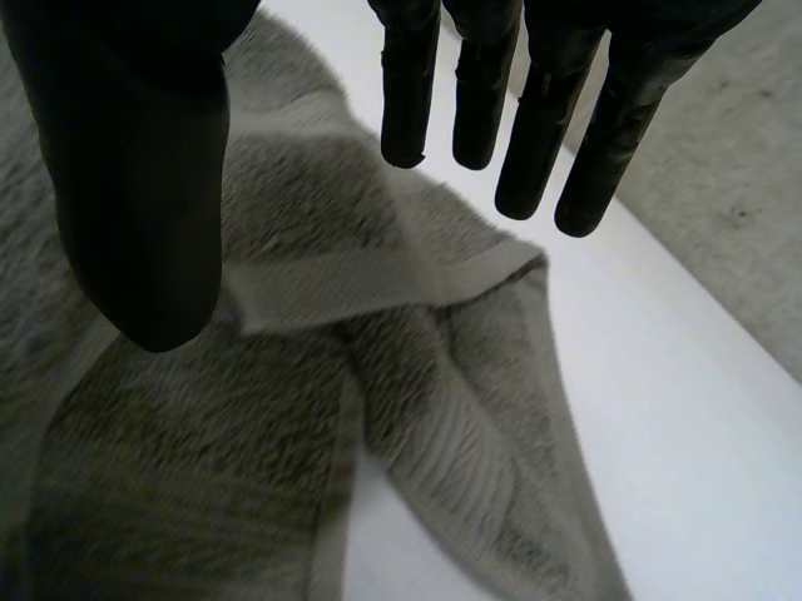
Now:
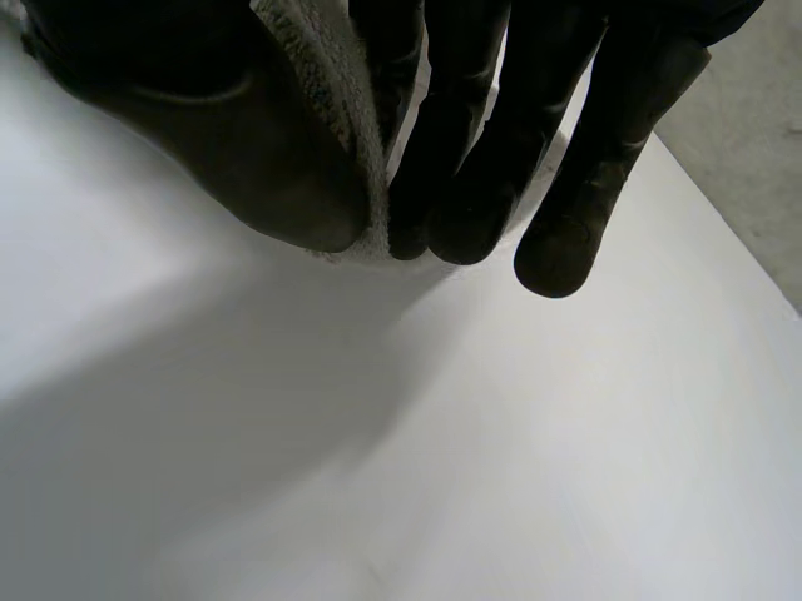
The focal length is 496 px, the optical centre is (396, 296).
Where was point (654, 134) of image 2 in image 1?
[751, 338]
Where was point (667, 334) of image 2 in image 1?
out of view
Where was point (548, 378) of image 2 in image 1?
out of view
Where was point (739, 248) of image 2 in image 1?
out of view
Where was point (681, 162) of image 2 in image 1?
[791, 373]
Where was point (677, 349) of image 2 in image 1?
out of view
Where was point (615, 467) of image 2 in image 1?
out of view
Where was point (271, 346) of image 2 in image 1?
out of view
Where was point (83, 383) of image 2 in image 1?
out of view
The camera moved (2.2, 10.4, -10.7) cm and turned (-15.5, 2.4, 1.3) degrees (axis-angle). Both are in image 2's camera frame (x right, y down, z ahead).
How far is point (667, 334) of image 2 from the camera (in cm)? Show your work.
Match in image 1: out of view, so can't triangulate
Depth ≈ 37.5 cm
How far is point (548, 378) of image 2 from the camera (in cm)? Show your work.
Match in image 1: out of view, so can't triangulate
Depth ≈ 26.9 cm
